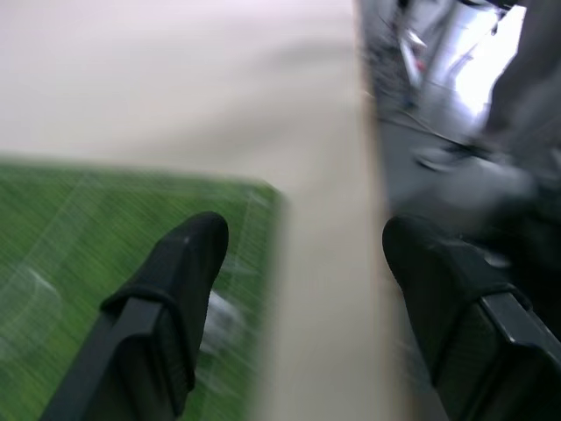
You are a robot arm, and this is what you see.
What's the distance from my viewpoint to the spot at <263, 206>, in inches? 8.1 inches
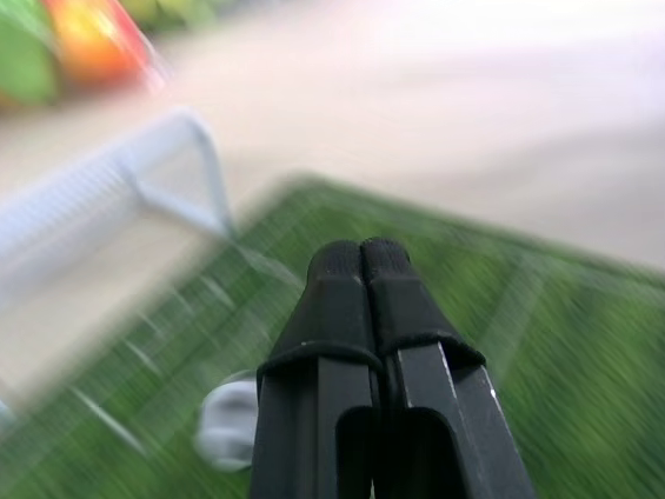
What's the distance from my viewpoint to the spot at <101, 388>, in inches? 6.4 inches
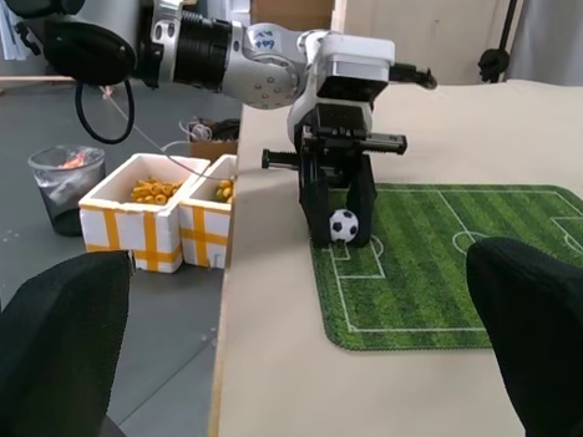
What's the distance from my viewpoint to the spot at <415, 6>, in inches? 46.7 inches
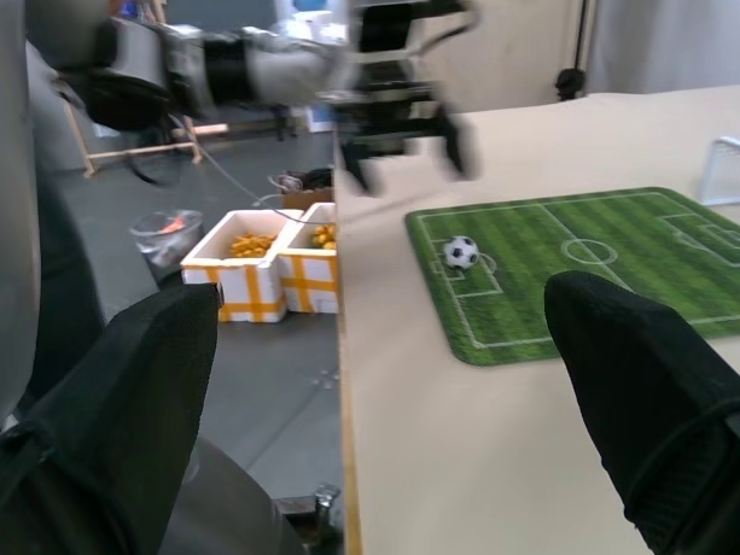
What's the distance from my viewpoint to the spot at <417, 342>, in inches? 10.4 inches
